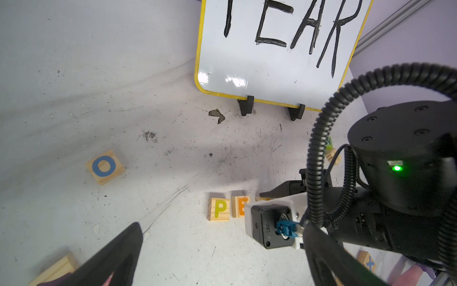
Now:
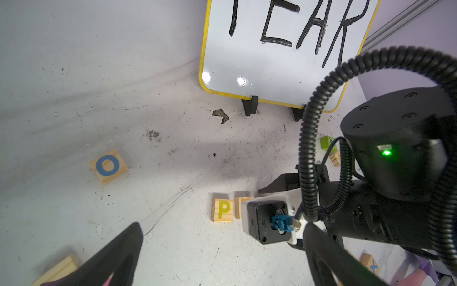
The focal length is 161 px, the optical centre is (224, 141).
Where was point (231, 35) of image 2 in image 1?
[226, 36]
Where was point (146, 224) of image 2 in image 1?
[142, 223]
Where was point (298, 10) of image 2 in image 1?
[291, 11]
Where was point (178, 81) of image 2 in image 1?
[174, 82]
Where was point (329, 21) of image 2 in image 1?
[322, 22]
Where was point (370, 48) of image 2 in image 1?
[364, 50]
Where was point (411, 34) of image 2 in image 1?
[404, 34]
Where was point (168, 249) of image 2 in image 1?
[165, 248]
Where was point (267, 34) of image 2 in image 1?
[261, 35]
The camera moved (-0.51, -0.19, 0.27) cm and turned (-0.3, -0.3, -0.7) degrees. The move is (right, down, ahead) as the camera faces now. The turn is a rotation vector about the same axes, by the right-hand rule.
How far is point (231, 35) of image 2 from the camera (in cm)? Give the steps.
Match in image 1: (226, 36)
Lens distortion: small, but non-square pixels can throw off triangulation
Depth ≈ 25.8 cm
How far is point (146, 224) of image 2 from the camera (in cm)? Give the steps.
Match in image 1: (142, 223)
Lens distortion: small, but non-square pixels can throw off triangulation
Depth ≈ 20.5 cm
